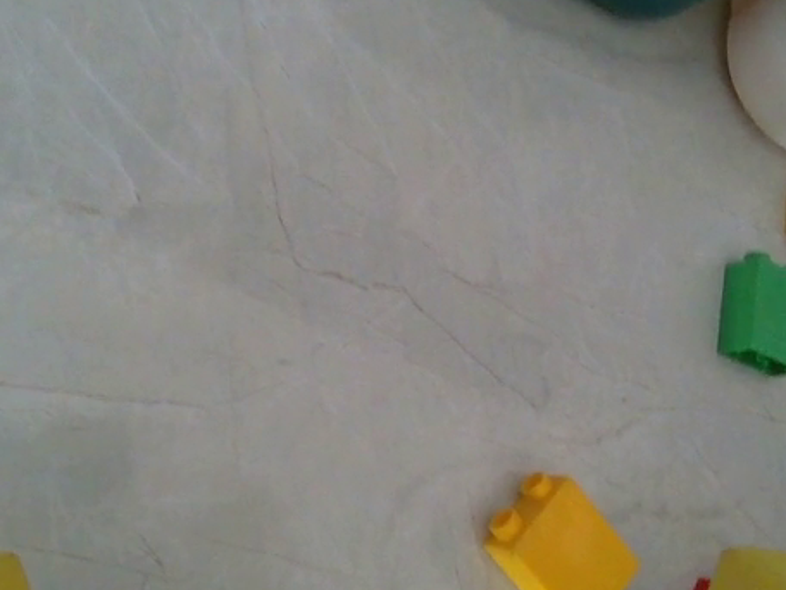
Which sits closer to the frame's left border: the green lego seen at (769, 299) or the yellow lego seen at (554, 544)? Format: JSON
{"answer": "the yellow lego"}
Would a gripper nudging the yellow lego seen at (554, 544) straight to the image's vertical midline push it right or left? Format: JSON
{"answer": "left"}
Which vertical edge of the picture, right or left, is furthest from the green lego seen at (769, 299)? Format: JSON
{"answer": "left"}
